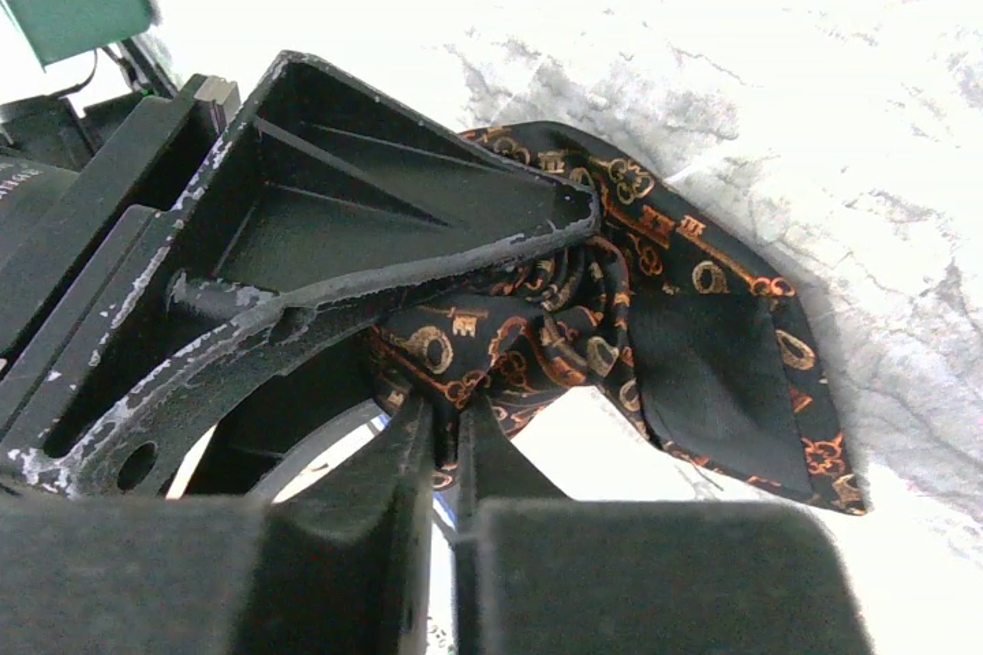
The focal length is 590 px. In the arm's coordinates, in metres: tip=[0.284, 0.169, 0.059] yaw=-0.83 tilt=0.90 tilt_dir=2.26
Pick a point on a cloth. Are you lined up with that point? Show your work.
Cloth: pixel (654, 314)
Spot straight below the gripper: (599, 305)
Offset right in the picture ≈ 0.022 m
Offset up in the picture ≈ 0.019 m
Picture right, in the arm's axes = (cos(yaw), sin(yaw)) = (cos(-0.83), sin(-0.83)) = (0.675, -0.738)
Picture up, in the arm's axes = (-sin(yaw), cos(yaw)) = (0.738, 0.675)
Move = offset right × picture right + offset up × picture up = 0.022 × (0.675, -0.738) + 0.019 × (0.738, 0.675) = (0.029, -0.003) m
Goal = tip + move = (0.284, 0.169) + (0.029, -0.003) = (0.313, 0.166) m
Distance to move = √(0.029² + (-0.003)²) = 0.029 m
Lined up (within 0.02 m)? 0.029 ≥ 0.02, so no
